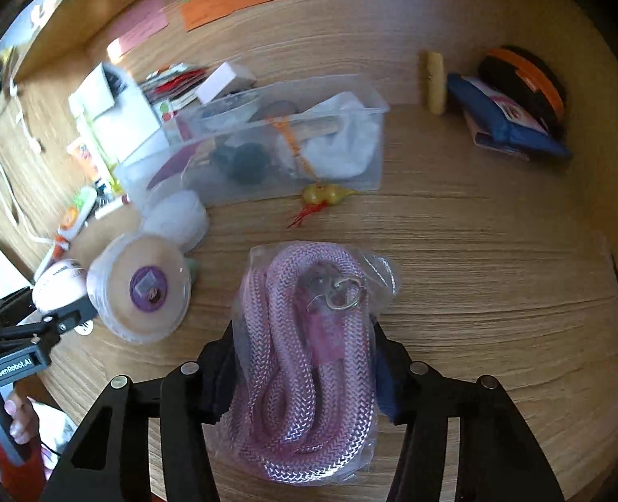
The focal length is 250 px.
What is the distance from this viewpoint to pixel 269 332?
98 millimetres

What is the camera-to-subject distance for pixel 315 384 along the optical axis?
0.285 ft

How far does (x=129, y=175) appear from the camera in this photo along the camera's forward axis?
0.630ft

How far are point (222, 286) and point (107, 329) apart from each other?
0.400ft

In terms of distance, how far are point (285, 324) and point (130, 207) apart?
32.6 cm

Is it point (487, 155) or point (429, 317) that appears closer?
point (429, 317)

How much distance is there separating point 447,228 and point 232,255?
0.524 ft

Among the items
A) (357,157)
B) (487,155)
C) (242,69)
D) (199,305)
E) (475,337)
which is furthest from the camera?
(242,69)

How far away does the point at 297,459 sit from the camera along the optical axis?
0.219ft

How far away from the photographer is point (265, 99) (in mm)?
275

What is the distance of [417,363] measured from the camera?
0.076 meters

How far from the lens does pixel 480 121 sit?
0.652 ft

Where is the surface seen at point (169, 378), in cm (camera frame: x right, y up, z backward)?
(-4.5, -4.1, -6.4)

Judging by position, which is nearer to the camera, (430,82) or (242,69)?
(430,82)

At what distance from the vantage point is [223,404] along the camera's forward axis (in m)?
0.068

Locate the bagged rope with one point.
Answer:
[302, 354]

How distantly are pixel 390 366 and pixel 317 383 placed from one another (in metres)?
0.030

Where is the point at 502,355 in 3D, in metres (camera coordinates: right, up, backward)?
(0.105, -0.055, -0.095)
